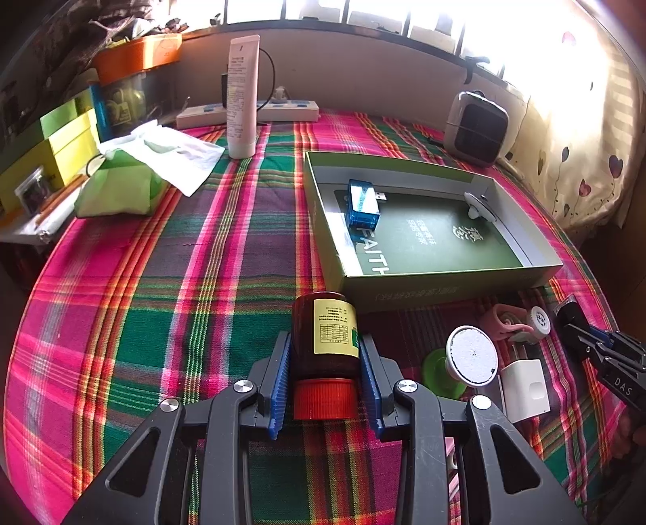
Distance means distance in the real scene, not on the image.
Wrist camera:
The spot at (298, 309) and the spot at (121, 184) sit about 7.5 in from each other.
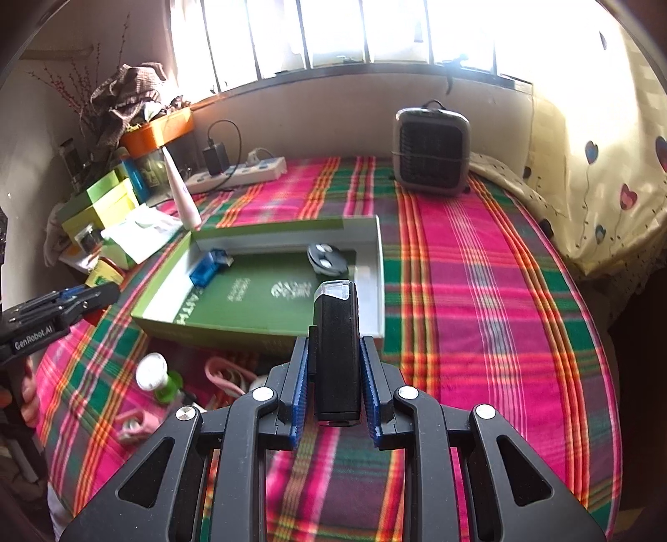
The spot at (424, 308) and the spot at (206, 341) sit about 7.6 in from each other.
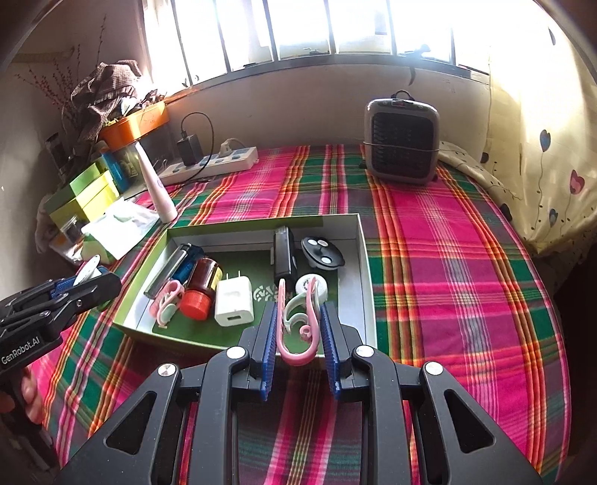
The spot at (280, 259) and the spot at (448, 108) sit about 20.1 in from each other.
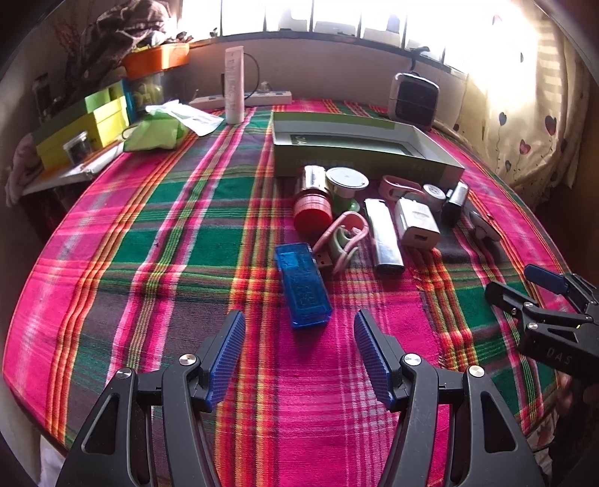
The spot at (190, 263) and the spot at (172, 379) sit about 4.0 in from each other.
